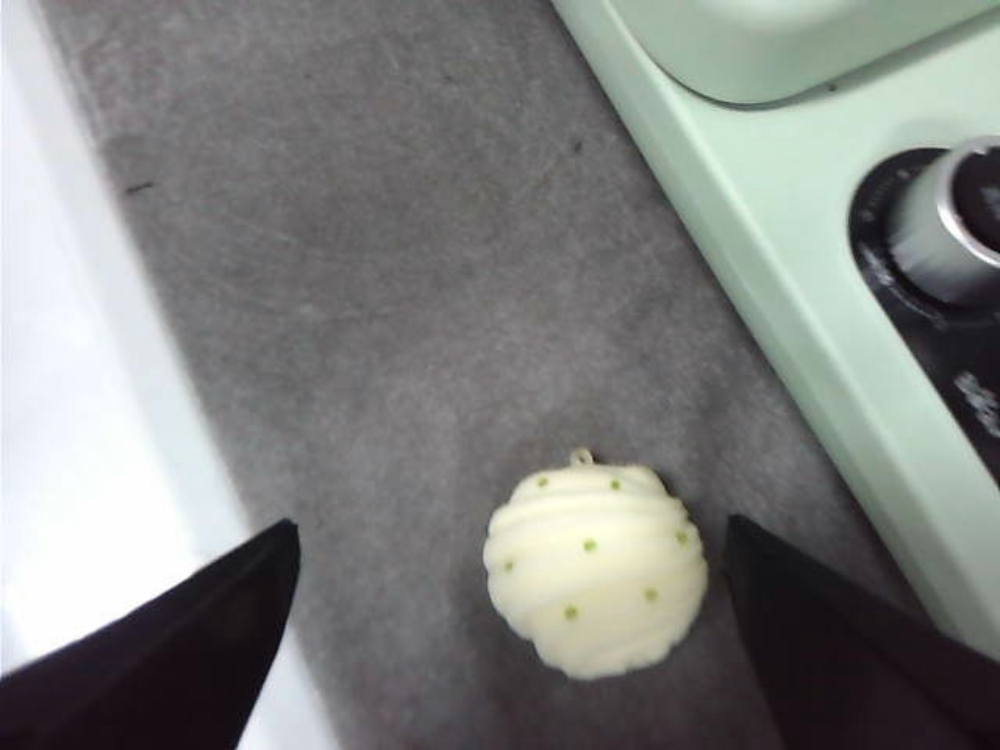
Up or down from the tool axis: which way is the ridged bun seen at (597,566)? down
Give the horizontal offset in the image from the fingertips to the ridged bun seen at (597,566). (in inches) 0.8 inches to the right
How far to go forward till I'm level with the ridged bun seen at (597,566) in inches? 1.4 inches
